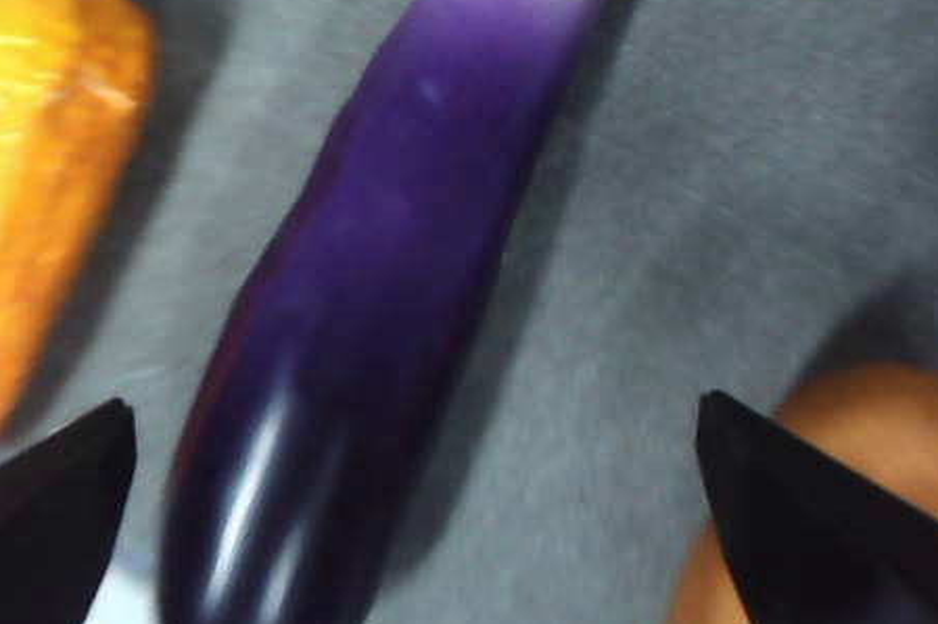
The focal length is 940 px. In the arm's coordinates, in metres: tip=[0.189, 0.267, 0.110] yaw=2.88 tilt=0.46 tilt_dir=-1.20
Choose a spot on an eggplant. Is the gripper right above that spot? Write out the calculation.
Eggplant: pixel (354, 316)
Going straight down, the gripper lands at: (532, 331)
Offset right in the image ≈ -0.025 m
Offset up in the image ≈ 0.008 m
Image right, in the arm's axes = (cos(yaw), sin(yaw)) = (cos(2.88), sin(2.88)) = (-0.966, 0.259)
Image up, in the arm's axes = (-sin(yaw), cos(yaw)) = (-0.259, -0.966)
Move = offset right × image right + offset up × image up = -0.025 × (-0.966, 0.259) + 0.008 × (-0.259, -0.966) = (0.022, -0.014) m
New position = tip + move = (0.189, 0.267) + (0.022, -0.014) = (0.211, 0.253) m
Length of the move = √(0.022² + (-0.014)²) = 0.026 m
Lined up (within 0.02 m)? 0.026 ≥ 0.02, so no
